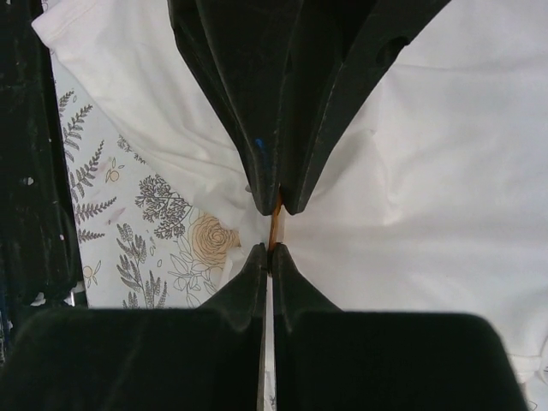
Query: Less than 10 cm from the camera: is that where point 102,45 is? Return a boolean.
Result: false
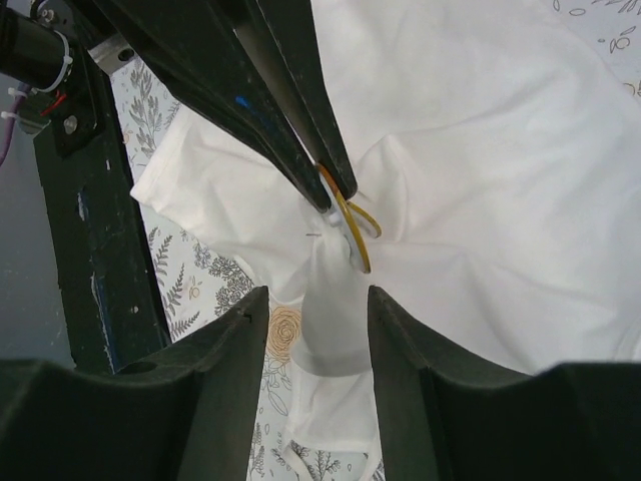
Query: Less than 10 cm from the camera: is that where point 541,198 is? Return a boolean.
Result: false
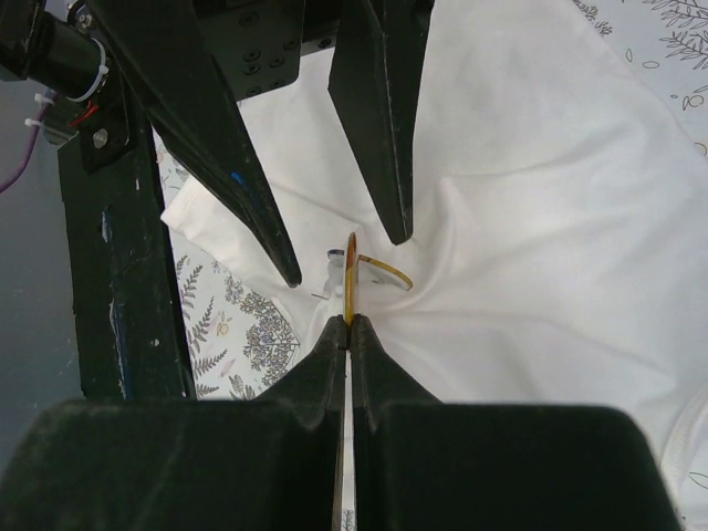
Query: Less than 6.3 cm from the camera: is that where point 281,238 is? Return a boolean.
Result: false
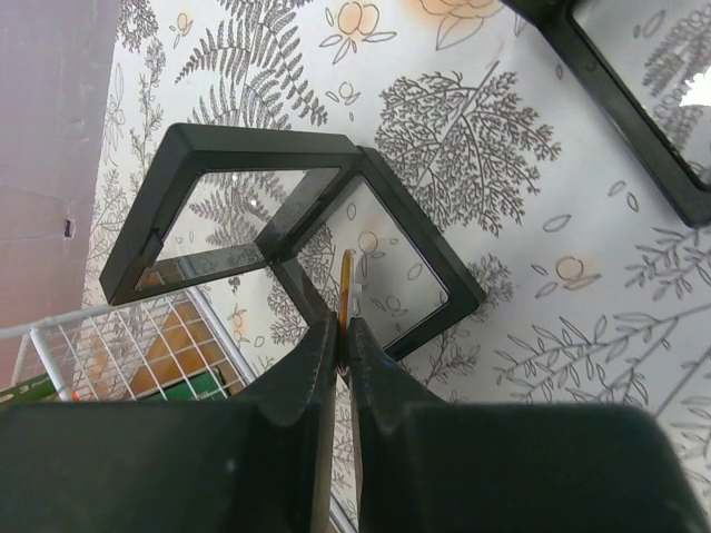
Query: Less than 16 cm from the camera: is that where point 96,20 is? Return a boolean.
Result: false
